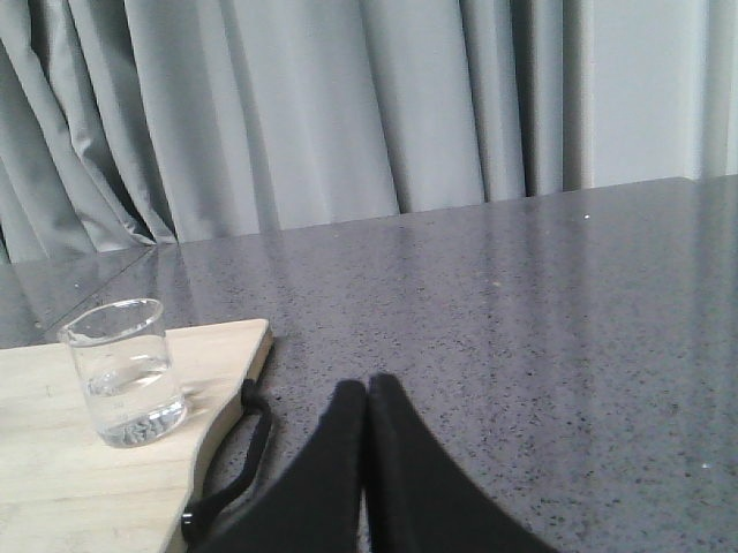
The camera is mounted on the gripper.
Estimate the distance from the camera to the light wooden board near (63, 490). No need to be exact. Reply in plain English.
That's 254 mm.
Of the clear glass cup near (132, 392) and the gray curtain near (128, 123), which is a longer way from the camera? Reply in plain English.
The gray curtain is the more distant one.
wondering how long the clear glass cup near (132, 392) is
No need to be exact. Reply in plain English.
75 mm.
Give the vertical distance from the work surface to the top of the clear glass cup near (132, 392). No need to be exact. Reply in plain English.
Its top is 76 mm up.
